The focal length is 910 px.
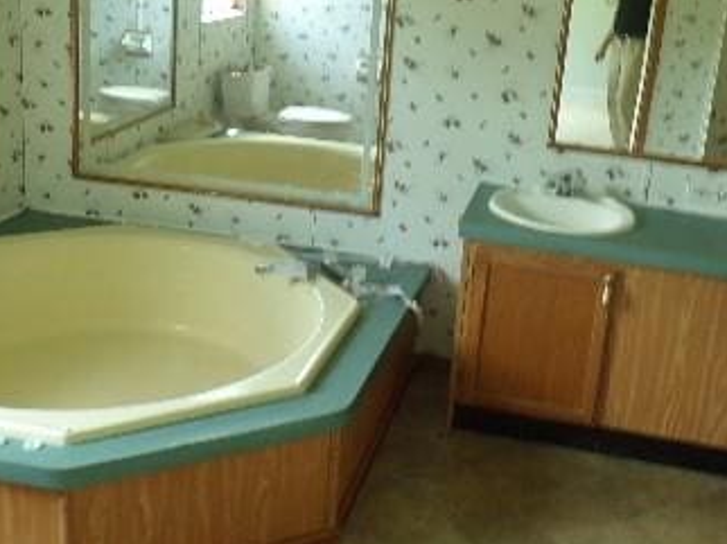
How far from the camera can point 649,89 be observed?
3.00 metres

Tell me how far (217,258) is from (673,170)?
1.67 meters

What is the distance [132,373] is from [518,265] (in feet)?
4.54

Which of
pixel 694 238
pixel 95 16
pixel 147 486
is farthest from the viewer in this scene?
pixel 95 16

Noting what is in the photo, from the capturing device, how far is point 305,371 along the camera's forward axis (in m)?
2.56

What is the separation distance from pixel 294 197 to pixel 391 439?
978 mm

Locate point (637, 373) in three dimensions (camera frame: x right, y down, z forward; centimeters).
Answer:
(88, 32, 293)

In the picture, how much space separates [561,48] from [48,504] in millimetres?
2069

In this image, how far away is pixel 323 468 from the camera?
8.25 feet

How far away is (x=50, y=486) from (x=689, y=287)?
1.87 meters

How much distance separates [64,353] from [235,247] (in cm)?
70

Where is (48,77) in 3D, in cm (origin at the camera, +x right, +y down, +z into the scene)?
(-122, -76, 352)

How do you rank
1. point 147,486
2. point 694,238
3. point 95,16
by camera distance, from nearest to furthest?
point 147,486, point 694,238, point 95,16

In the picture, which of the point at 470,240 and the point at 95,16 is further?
the point at 95,16

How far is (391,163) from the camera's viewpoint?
3336mm

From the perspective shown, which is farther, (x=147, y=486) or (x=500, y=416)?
(x=500, y=416)

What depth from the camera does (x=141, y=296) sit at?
3.50m

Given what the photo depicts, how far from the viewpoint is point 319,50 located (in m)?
3.29

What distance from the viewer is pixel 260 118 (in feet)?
11.5

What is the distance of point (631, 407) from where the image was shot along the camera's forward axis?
2.98 meters

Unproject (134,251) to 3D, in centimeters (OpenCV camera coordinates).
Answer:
(-86, -8, 348)

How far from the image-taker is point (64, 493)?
2201mm
